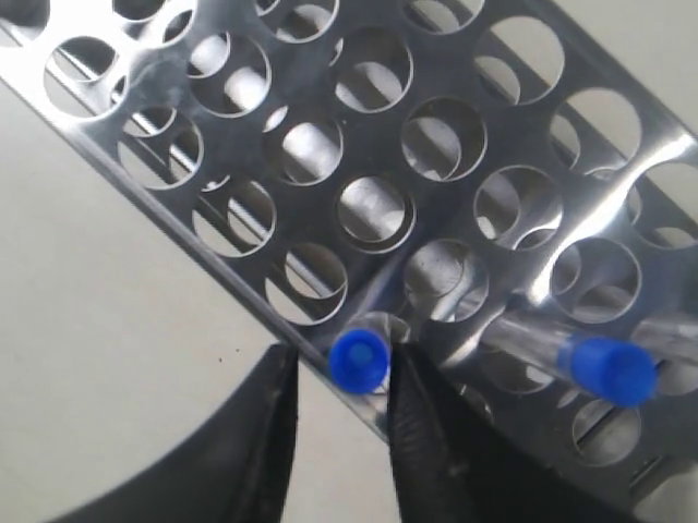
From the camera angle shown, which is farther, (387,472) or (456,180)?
(387,472)

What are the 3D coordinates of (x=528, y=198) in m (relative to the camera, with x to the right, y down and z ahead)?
(0.047, -0.011, 0.141)

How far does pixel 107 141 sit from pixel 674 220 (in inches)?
5.81

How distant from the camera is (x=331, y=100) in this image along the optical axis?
0.140 metres

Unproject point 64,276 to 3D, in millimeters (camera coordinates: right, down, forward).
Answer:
(-121, 16, 232)

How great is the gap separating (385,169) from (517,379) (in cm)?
6.5

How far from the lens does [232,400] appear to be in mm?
90

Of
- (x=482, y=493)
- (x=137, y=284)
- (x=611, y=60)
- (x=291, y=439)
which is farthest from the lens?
(x=137, y=284)

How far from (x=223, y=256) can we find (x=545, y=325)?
8.3cm

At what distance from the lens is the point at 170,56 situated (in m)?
0.140

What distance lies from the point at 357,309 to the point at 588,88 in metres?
0.081

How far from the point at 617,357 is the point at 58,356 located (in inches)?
8.72

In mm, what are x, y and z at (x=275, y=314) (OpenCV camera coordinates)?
(-19, 20, 141)

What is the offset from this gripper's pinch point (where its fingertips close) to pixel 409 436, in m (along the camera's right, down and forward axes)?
(0.012, 0.003, -0.025)

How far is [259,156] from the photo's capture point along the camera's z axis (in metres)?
0.141

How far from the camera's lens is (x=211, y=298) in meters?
0.231

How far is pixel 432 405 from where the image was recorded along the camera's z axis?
0.089 metres

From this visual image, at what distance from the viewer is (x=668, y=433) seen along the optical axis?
13.9 centimetres

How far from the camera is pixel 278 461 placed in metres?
0.091

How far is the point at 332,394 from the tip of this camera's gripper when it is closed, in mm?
119

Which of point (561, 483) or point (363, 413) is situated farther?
point (363, 413)

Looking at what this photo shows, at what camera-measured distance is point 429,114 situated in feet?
0.464

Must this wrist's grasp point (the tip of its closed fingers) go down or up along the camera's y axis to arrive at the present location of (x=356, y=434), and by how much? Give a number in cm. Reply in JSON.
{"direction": "down", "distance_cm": 5.2}

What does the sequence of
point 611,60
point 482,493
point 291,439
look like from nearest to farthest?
1. point 482,493
2. point 291,439
3. point 611,60

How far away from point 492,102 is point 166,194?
0.285 ft

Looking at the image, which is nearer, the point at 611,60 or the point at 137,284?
the point at 611,60

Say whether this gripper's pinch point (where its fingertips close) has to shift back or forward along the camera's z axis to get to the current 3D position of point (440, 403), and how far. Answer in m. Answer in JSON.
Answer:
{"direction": "back", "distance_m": 0.030}
